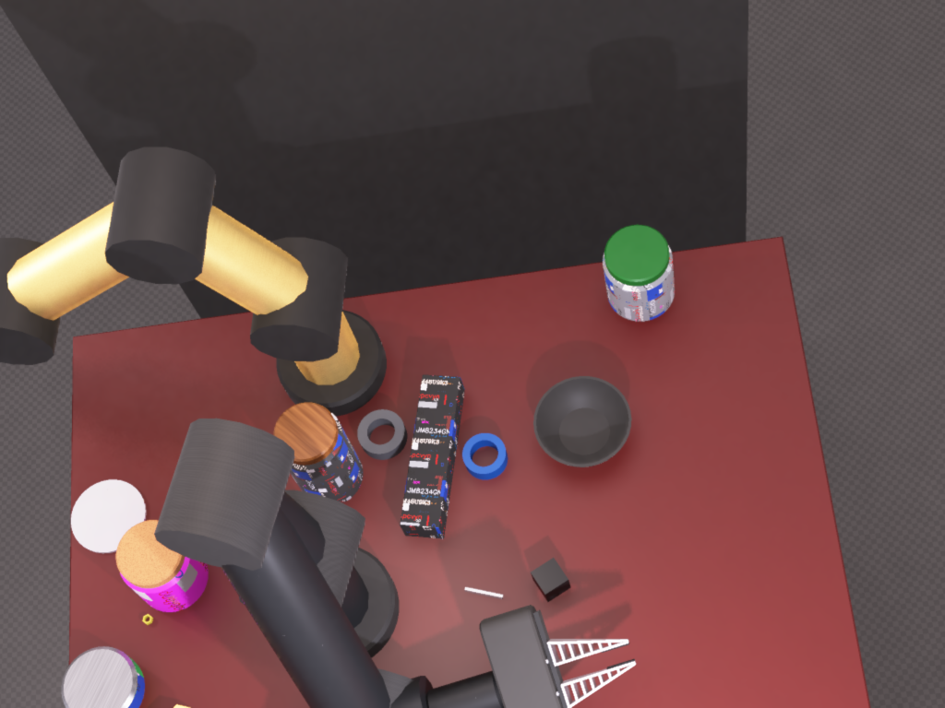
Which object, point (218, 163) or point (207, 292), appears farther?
point (207, 292)

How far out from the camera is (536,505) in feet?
6.353

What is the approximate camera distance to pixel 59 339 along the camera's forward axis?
3083 mm

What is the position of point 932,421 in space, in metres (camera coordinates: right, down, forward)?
(0.738, 0.109, 2.800)

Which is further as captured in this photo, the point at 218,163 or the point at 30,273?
the point at 218,163

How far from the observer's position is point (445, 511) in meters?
1.932

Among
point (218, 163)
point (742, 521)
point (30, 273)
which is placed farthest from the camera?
point (218, 163)

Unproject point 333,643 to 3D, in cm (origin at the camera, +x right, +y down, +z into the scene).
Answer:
(-13.5, 28.0, 169.1)

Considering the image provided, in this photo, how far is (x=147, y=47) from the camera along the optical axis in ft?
7.021

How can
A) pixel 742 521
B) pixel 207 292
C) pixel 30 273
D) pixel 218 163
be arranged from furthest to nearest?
1. pixel 207 292
2. pixel 218 163
3. pixel 742 521
4. pixel 30 273

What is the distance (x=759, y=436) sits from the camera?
76.15 inches

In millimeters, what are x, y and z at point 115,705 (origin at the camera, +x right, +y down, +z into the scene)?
(-382, 377, 1870)

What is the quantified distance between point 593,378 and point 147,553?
20.69 inches

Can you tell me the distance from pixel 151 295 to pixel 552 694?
5.092 feet

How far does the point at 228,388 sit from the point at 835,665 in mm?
759

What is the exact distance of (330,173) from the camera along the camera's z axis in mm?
2442

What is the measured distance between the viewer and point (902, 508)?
274.7 cm

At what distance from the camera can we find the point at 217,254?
68.45 inches

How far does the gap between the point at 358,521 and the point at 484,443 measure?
26.2 centimetres

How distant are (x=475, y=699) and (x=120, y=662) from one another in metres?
0.403

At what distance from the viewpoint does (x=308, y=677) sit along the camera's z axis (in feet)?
5.589

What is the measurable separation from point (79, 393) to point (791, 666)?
34.77 inches
